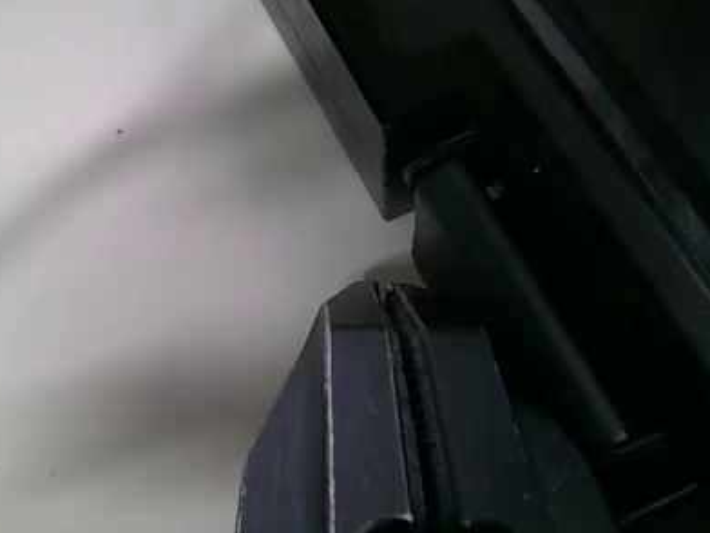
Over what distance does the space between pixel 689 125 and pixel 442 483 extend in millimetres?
41

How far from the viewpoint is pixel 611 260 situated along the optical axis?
0.075m

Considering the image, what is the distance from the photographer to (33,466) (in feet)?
0.313

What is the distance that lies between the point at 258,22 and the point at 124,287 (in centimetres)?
5.0

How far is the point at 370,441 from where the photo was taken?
0.208 feet

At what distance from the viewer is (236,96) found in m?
0.113

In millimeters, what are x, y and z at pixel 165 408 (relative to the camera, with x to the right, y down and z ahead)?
(-26, 20, 98)

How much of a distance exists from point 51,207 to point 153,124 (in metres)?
0.021

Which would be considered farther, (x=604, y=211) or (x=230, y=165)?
(x=230, y=165)

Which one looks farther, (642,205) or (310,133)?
(310,133)

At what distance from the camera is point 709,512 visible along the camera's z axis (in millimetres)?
71

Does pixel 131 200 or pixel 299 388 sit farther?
pixel 131 200

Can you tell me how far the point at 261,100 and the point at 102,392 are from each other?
0.051 metres

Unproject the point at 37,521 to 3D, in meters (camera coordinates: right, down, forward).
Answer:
(-0.043, 0.035, 0.093)

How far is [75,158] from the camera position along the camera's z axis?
0.362 ft

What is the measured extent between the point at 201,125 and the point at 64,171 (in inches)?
0.91

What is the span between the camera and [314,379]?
0.071m

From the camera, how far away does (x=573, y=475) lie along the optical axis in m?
0.064

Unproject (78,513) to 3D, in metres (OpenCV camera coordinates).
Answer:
(-0.037, 0.034, 0.094)

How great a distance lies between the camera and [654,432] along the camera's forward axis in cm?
7.2
